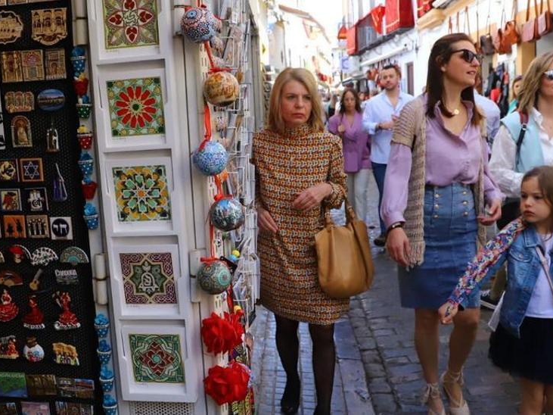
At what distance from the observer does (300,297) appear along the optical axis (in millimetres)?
3472

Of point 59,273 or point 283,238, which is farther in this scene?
point 283,238

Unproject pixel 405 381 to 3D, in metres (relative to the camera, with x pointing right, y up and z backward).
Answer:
(0.81, -1.09, -4.40)

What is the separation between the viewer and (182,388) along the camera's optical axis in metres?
2.97

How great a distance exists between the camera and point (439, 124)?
3470 millimetres

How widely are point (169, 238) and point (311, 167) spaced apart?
35.7 inches

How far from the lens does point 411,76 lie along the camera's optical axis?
23.0 meters

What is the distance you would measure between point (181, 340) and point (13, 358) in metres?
0.79

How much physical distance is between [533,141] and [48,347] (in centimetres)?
276

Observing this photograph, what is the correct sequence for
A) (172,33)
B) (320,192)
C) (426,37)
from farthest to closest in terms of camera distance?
(426,37)
(320,192)
(172,33)

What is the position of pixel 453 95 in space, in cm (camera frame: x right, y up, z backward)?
(88, 56, -350)

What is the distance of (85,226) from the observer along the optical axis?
9.45 ft

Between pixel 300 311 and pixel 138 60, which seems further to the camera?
pixel 300 311

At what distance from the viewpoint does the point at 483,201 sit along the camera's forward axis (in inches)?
141

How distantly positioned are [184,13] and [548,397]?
2.34 m

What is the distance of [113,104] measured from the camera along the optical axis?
108 inches

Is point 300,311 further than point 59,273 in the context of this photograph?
Yes

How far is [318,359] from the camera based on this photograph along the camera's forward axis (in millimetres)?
3590

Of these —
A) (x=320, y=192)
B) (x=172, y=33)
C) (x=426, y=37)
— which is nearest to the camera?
(x=172, y=33)

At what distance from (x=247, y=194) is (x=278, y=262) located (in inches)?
15.0

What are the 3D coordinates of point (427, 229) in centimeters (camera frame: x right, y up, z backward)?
(75, -11, -351)

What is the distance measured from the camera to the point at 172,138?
106 inches

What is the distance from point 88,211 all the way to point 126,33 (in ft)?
2.39
